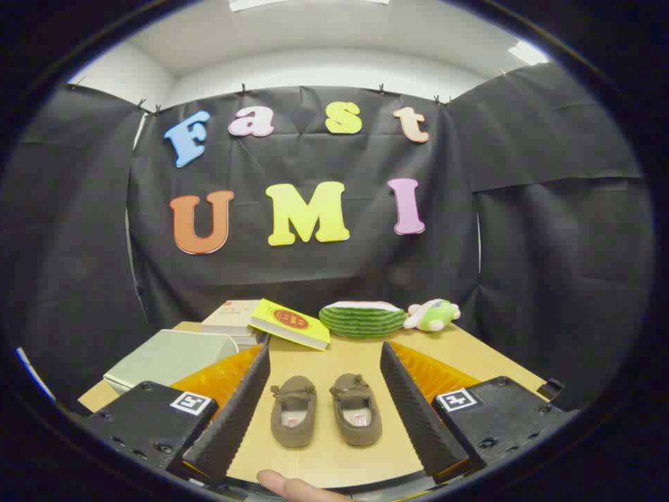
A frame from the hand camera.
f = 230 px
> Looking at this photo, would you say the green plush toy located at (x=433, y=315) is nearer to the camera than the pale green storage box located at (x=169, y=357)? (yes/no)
no
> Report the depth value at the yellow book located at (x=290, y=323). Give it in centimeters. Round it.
Depth: 71cm.
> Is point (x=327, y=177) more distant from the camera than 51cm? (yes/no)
yes
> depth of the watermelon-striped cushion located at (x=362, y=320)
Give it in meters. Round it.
The camera is 0.72m from the watermelon-striped cushion located at (x=362, y=320).
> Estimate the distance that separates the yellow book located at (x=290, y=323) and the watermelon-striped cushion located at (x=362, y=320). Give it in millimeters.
They're about 239mm apart.
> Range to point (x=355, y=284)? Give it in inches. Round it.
Looks like 41in.
